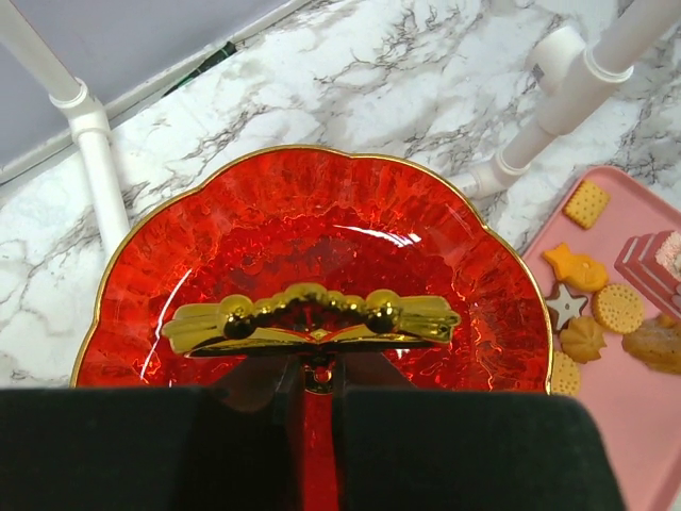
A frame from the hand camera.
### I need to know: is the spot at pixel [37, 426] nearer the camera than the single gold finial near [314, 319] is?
yes

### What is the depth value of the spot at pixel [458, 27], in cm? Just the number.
48.1

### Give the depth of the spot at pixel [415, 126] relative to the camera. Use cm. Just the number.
44.4

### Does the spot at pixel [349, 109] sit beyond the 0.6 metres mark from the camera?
no

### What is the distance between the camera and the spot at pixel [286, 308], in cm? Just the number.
9.3

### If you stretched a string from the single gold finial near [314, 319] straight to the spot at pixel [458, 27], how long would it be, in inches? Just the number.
19.7

